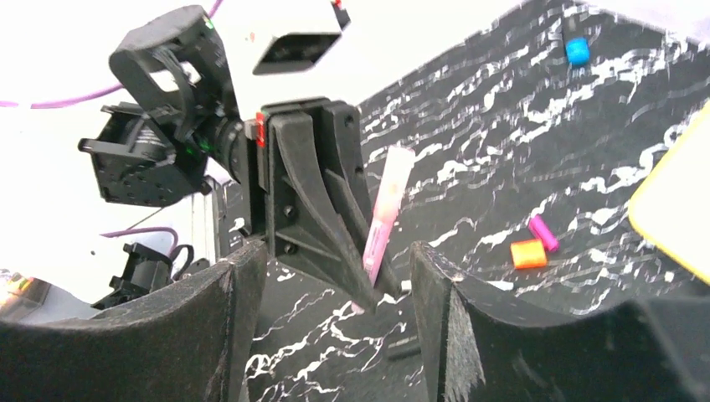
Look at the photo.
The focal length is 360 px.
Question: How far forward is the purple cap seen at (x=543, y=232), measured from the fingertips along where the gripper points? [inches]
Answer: ~5.5 in.

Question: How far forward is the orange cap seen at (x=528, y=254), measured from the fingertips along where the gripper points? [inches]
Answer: ~4.6 in.

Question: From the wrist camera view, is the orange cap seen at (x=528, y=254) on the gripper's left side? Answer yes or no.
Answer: No.

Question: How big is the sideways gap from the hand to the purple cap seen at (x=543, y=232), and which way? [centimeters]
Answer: 21.0 cm to the right.

